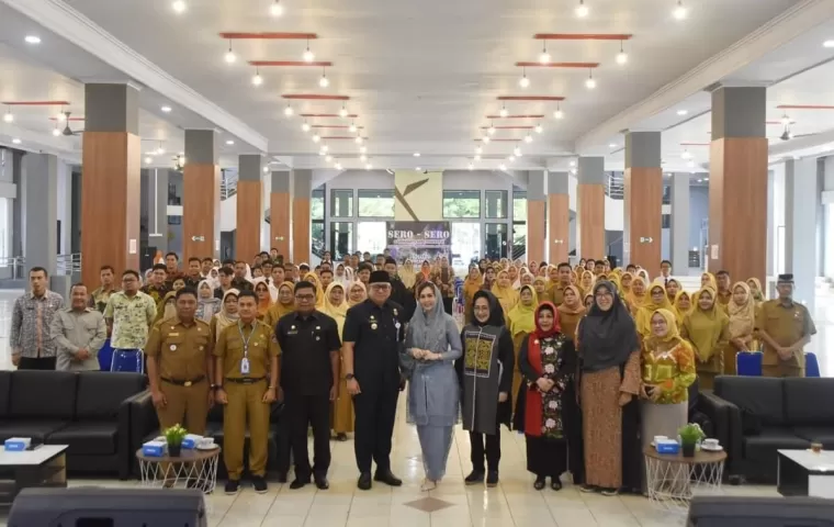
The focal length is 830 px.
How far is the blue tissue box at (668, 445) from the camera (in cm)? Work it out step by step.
Endpoints: (654, 445), (680, 447)
Actual size ≈ 16.8 cm
Size in pixels = √((680 − 654)² + (447 − 445)²) = 26 px
Distance = focal length × actual size / size in pixels = 830 × 16.8 / 26 = 536.3 cm
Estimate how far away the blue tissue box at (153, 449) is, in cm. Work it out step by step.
Endpoints: (141, 448), (166, 448)
Actual size ≈ 16.6 cm
Size in pixels = 166 − 141 = 25 px
Distance = focal length × actual size / size in pixels = 830 × 16.6 / 25 = 551.1 cm
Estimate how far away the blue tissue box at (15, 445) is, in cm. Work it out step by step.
Endpoints: (3, 444), (30, 444)
Actual size ≈ 17.4 cm
Size in pixels = 30 − 3 = 27 px
Distance = focal length × actual size / size in pixels = 830 × 17.4 / 27 = 534.9 cm
